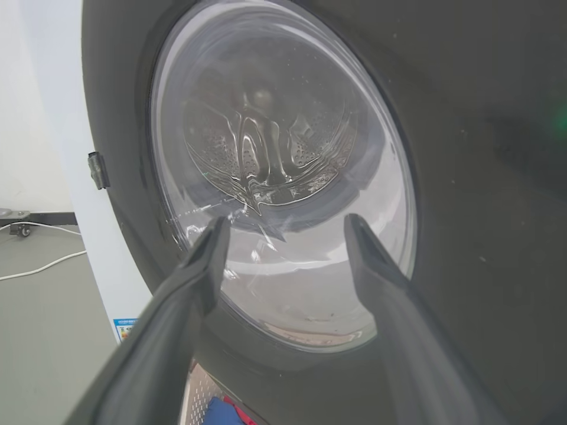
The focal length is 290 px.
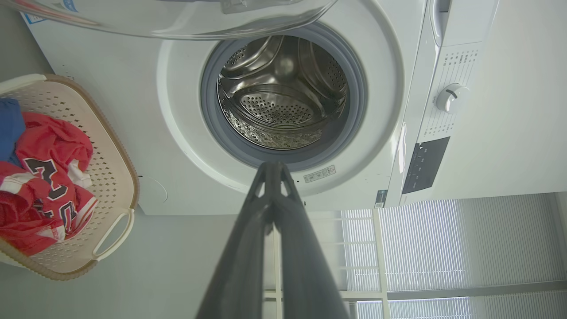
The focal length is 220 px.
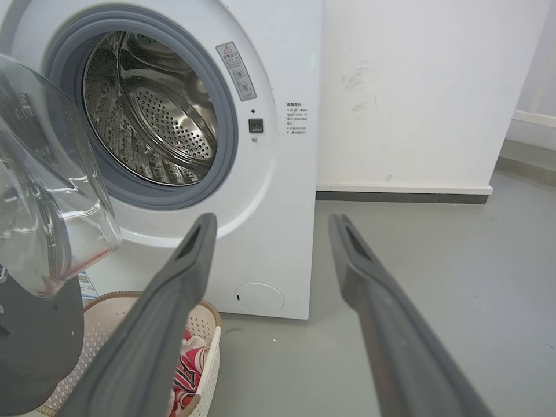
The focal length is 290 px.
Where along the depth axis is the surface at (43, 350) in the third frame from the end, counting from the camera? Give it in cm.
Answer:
It's 64.8 cm away.
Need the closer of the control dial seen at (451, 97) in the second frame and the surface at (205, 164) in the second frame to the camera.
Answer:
That would be the control dial seen at (451, 97) in the second frame.
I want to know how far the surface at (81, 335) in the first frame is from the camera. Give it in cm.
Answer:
68.7 cm or so.
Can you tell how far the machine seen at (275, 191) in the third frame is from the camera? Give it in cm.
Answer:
Roughly 49.1 cm from the viewpoint.
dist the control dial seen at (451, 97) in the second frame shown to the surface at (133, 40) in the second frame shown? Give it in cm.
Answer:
The distance is about 60.2 cm.
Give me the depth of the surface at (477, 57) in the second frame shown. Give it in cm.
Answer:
Approximately 38.1 cm.
